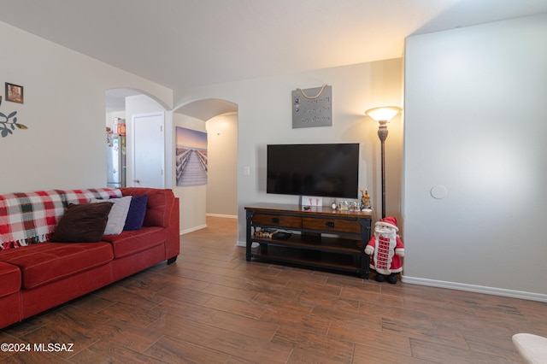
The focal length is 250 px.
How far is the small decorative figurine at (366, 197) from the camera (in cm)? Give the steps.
Endpoints: (365, 188), (366, 208)
Physical span: about 24.1 cm
Span in pixels = sqrt((366 - 365)^2 + (208 - 188)^2) = 20 px
Depth = focal length * physical span / span in pixels = 250 * 24.1 / 20 = 301.2 cm
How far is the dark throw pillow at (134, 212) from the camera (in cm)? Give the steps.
Endpoints: (141, 194), (132, 230)
Physical span: about 41.1 cm
Span in pixels = sqrt((141 - 132)^2 + (230 - 194)^2) = 37 px
Depth = focal length * physical span / span in pixels = 250 * 41.1 / 37 = 277.7 cm
